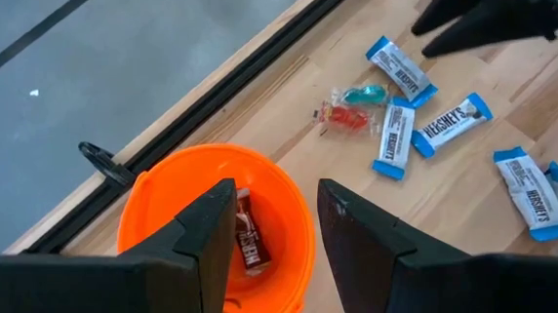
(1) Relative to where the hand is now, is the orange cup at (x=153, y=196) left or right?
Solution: Left
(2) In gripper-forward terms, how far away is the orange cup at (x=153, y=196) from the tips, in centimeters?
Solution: 13.6cm
